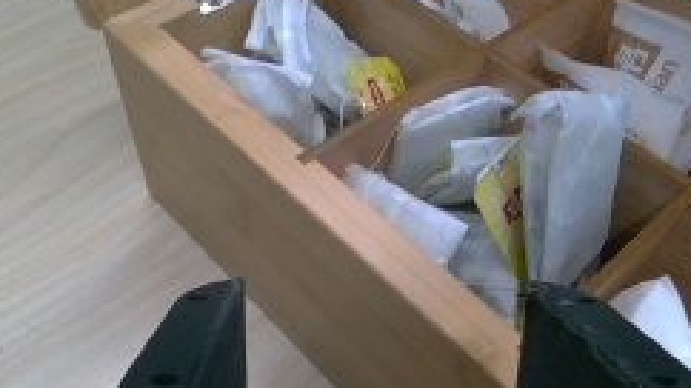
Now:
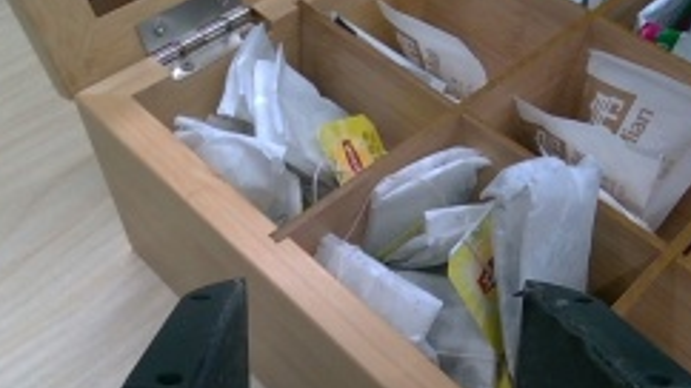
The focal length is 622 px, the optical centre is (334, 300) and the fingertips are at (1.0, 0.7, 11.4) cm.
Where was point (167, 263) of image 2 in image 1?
[185, 204]
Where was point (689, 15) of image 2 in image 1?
out of view
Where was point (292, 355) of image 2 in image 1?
[314, 283]
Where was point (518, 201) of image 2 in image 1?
[548, 120]
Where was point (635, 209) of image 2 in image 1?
[660, 153]
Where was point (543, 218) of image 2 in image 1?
[573, 139]
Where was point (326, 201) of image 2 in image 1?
[354, 127]
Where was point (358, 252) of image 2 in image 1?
[383, 180]
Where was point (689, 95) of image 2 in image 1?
out of view
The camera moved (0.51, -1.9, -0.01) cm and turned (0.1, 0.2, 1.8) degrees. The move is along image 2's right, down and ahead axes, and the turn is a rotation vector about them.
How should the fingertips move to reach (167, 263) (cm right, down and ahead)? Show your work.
Match in image 1: (185, 204)
Lens distortion: small
With the camera's turn undone = (185, 204) rotated by (-0.1, -0.2, -1.8) degrees = (180, 210)
Shift in y = 210 - 263 = -53 px
Pixels from centre = 210 - 300 = -90 px
Depth = (focal length · move down - pixels from centre · move ahead) / shift = (622 · (-1.9) - (-90) · (-0.01)) / (-53) = (-1181.8 - 0.9) / (-53) = -1182.7 / (-53) = 22.3 cm
Right of the camera = (x - centre x) · depth / focal length = (167 - 334) · 22.3 / 622 = -6.0 cm
Down from the camera = (y - centre y) · depth / focal length = (263 - 300) · 22.3 / 622 = -1.3 cm
From the fingertips = (right, down, depth) - fingertips = (-6.0, -1.3, 22.3) - (1.0, 0.7, 11.4) = (-7.0, -2.0, 10.9) cm
Between the fingers? no
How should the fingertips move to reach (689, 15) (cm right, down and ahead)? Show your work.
Match in image 1: out of view, so can't triangulate
Estimated depth ≈ 22.9 cm
Right of the camera ≈ 13.2 cm
Down from the camera ≈ -10.6 cm
From the fingertips = (right, down, depth) - fingertips = (13.2, -10.6, 22.9) - (1.0, 0.7, 11.4) = (12.2, -11.3, 11.5) cm
Between the fingers? no
